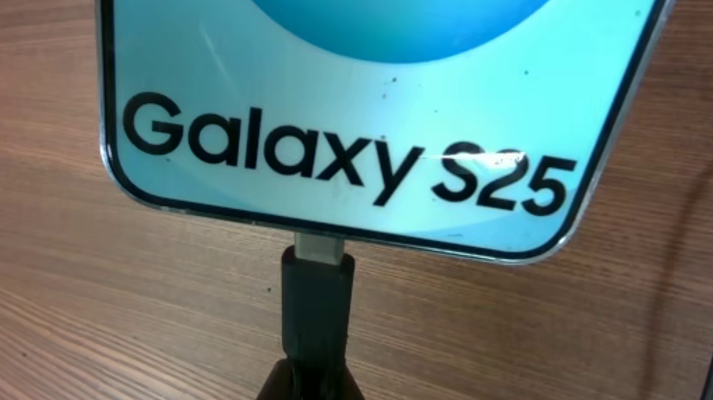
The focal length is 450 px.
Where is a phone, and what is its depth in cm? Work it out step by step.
Position in the image: (380, 103)
Endpoints: (102, 114), (624, 114)
Apparent size = 624 - 102 = 522 px
Real size ~ 6.8 cm
Depth = focal length * real size / apparent size = 450 * 6.8 / 522 = 5.9 cm
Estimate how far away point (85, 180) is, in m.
0.383
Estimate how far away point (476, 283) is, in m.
0.264
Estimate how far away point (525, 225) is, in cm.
6.2
